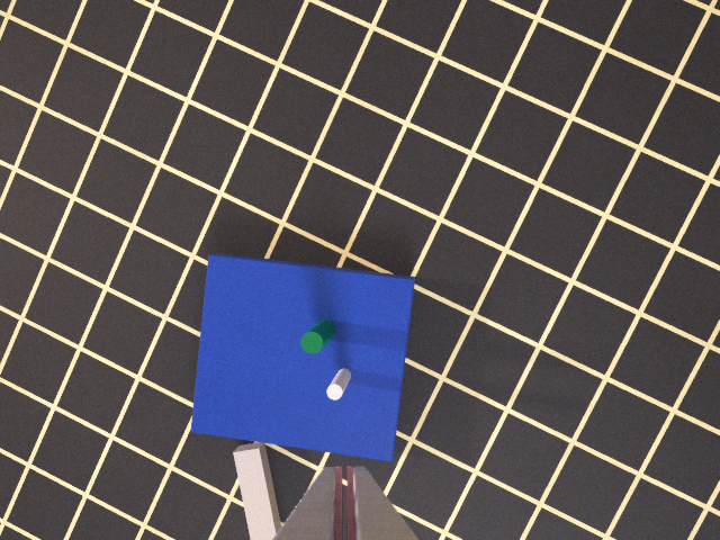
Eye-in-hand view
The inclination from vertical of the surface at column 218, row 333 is 90°.
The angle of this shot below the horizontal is 84°.
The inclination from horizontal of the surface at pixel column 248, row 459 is 0°.
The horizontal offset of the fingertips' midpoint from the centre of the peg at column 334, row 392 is 2 centimetres.
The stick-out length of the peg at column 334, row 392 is 3 centimetres.
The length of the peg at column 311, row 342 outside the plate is 3 centimetres.
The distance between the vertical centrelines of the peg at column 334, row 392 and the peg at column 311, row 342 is 2 centimetres.
